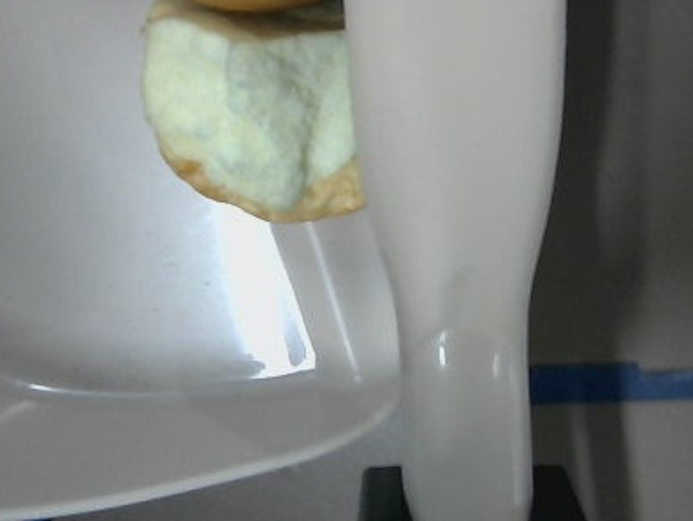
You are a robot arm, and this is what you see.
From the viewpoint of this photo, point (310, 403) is 8.7 inches away.
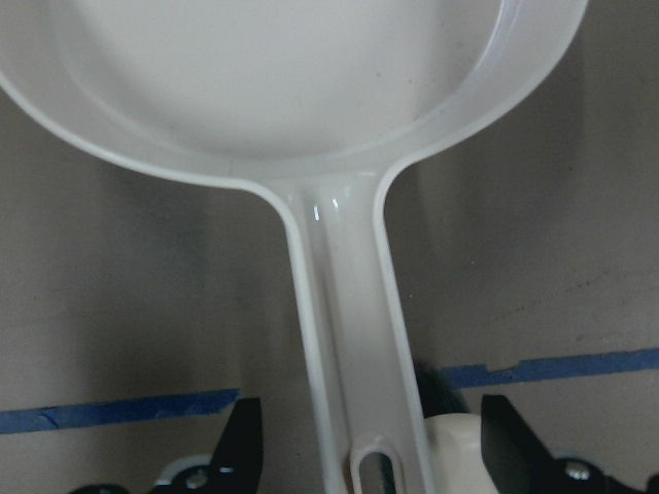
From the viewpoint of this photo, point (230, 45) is 7.9 inches away.
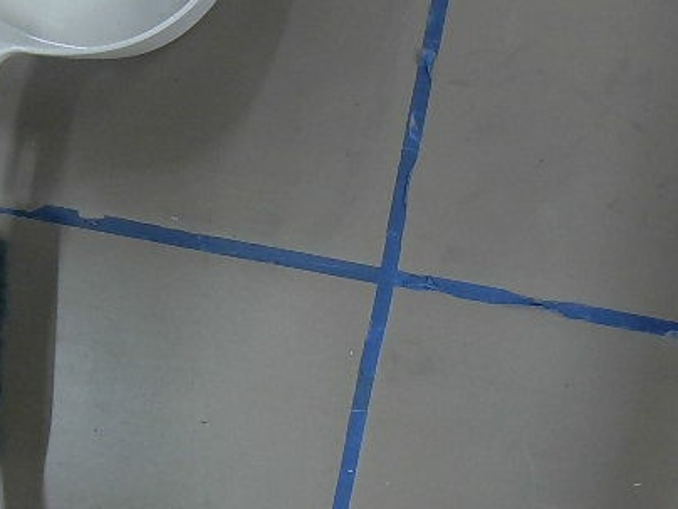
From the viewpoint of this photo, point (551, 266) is 19.0 inches away.
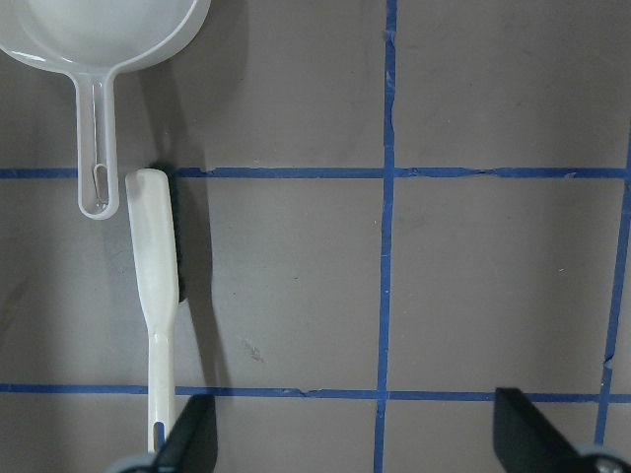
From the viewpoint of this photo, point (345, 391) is 19.8 inches away.
